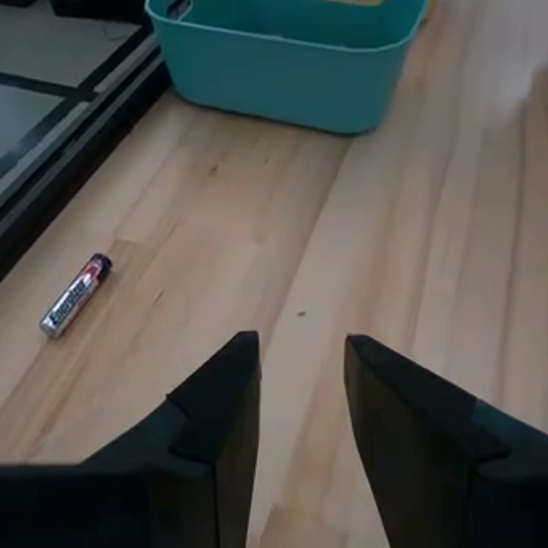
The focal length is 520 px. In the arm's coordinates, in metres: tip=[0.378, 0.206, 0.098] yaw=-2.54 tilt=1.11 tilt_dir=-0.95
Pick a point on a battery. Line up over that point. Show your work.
Battery: at (94, 274)
Spot straight below the gripper: (295, 511)
Gap right in the picture ≈ -0.086 m
Gap up in the picture ≈ 0.099 m
Picture right, in the arm's axes = (cos(yaw), sin(yaw)) = (cos(-2.54), sin(-2.54)) = (-0.824, -0.566)
Picture up, in the arm's axes = (-sin(yaw), cos(yaw)) = (0.566, -0.824)
Move = gap right × picture right + gap up × picture up = -0.086 × (-0.824, -0.566) + 0.099 × (0.566, -0.824) = (0.127, -0.033) m
Target = tip + move = (0.378, 0.206) + (0.127, -0.033) = (0.505, 0.173) m
Length of the move = √(0.127² + (-0.033)²) = 0.131 m
Lined up already (within 0.02 m)? 0.131 ≥ 0.02, so no
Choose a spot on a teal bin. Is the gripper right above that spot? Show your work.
Teal bin: at (278, 57)
Spot straight below the gripper: (295, 511)
Gap right in the picture ≈ 0.002 m
Gap up in the picture ≈ 0.206 m
Picture right, in the arm's axes = (cos(yaw), sin(yaw)) = (cos(-2.54), sin(-2.54)) = (-0.824, -0.566)
Picture up, in the arm's axes = (-sin(yaw), cos(yaw)) = (0.566, -0.824)
Move = gap right × picture right + gap up × picture up = 0.002 × (-0.824, -0.566) + 0.206 × (0.566, -0.824) = (0.115, -0.171) m
Target = tip + move = (0.378, 0.206) + (0.115, -0.171) = (0.493, 0.035) m
Length of the move = √(0.115² + (-0.171)²) = 0.206 m
Lined up (within 0.02 m)? 0.206 ≥ 0.02, so no
